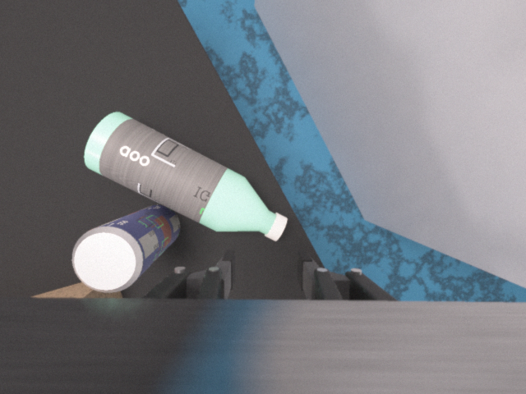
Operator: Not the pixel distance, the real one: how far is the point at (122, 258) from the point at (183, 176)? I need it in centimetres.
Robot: 9.6 cm
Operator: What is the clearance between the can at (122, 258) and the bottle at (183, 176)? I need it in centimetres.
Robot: 0.8 cm
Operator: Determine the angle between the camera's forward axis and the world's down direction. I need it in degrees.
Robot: 7 degrees
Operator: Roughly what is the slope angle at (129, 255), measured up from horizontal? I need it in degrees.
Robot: 1 degree
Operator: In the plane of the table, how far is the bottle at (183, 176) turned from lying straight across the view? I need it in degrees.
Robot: 28 degrees
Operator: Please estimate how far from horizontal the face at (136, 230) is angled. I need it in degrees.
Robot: 90 degrees
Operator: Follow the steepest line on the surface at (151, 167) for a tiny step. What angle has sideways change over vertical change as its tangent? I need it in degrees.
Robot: 88 degrees
